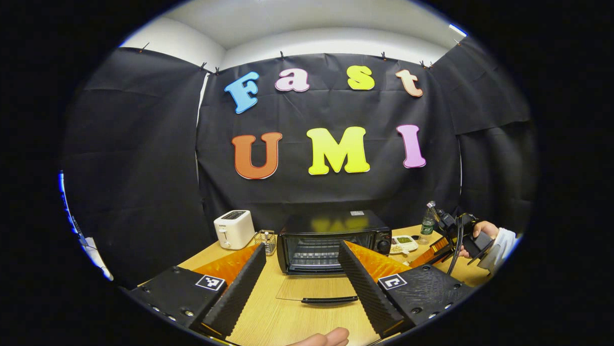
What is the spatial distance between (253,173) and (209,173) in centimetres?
32.5

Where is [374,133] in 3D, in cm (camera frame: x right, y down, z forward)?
(37.4, -24.9, 79.9)

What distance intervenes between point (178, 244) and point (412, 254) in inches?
50.65

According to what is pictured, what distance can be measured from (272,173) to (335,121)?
0.471 meters

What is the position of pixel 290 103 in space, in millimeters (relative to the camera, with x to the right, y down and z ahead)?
(-91, -453, 829)

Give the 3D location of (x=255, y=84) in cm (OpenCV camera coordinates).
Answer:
(-33.5, -65.4, 85.9)

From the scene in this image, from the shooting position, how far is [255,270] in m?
0.097

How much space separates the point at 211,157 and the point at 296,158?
554 mm

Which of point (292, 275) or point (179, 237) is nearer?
point (292, 275)

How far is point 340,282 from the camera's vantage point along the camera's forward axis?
0.365m

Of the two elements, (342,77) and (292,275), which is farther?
(342,77)

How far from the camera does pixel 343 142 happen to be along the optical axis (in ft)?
2.657

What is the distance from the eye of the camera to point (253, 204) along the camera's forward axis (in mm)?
848

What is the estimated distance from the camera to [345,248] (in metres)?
0.121

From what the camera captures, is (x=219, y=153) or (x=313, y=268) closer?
(x=313, y=268)

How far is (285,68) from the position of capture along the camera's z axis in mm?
837

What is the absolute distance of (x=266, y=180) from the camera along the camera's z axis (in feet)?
2.761

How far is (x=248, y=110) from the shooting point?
857 millimetres

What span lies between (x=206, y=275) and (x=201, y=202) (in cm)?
113.0

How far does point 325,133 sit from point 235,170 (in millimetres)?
563

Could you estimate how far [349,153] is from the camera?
2.654 ft
